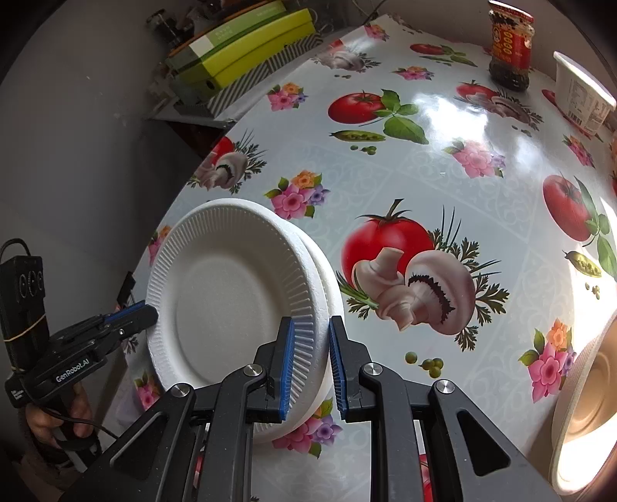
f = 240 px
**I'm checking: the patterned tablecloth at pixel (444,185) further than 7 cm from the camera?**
Yes.

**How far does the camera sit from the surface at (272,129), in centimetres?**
About 25.5 cm from the camera.

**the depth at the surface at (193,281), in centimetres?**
Roughly 17.2 cm.

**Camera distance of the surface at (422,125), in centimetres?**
It's roughly 18.5 cm from the lens.

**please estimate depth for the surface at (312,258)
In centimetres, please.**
Depth: 13.7 cm.

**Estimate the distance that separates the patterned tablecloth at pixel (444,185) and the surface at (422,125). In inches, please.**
~3.1 in

